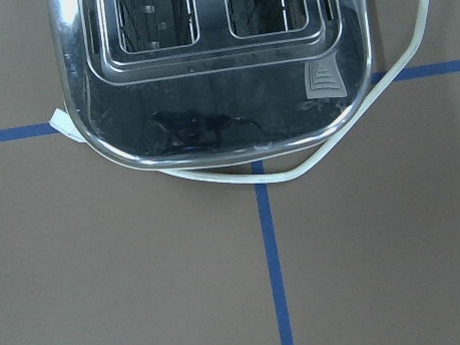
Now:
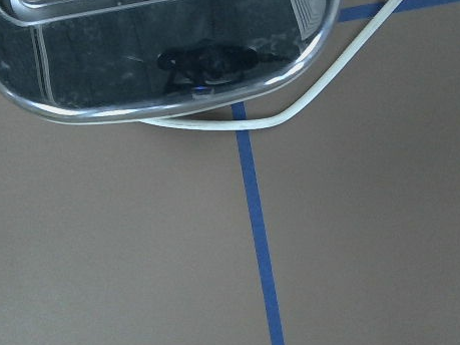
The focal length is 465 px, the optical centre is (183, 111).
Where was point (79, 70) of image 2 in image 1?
[159, 124]
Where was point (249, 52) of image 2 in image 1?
[300, 112]
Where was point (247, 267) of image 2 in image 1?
[265, 314]
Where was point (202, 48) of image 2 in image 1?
[262, 108]
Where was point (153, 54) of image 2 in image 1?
[223, 112]
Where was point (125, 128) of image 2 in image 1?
[153, 180]
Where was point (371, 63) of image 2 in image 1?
[374, 125]
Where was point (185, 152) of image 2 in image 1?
[209, 204]
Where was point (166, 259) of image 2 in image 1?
[189, 306]
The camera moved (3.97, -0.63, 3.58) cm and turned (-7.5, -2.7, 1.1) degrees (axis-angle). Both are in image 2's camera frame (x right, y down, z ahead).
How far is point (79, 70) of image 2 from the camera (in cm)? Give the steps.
Same point in image 1: (159, 124)
Lens distortion: small
Without the rotation = (159, 124) rotated by (7.5, 2.7, -1.1) degrees = (181, 63)
Parallax in x = 181 − 79 = 102 px
Pixels from centre = 181 − 183 = -2 px
Depth = (focal length × move right − pixels from centre × move ahead) / parallax = (465 × 3.97 − (-2) × 3.58) / 102 = (1846.05 − (-7.16)) / 102 = 1853.21 / 102 = 18.2 cm
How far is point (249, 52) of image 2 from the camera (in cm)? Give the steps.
Same point in image 1: (300, 112)
Lens distortion: small
Without the rotation = (300, 112) rotated by (7.5, 2.7, -1.1) degrees = (324, 48)
Parallax in x = 324 − 249 = 75 px
Pixels from centre = 324 − 183 = 141 px
Depth = (focal length × move right − pixels from centre × move ahead) / parallax = (465 × 3.97 − 141 × 3.58) / 75 = (1846.05 − 504.78) / 75 = 1341.27 / 75 = 17.9 cm
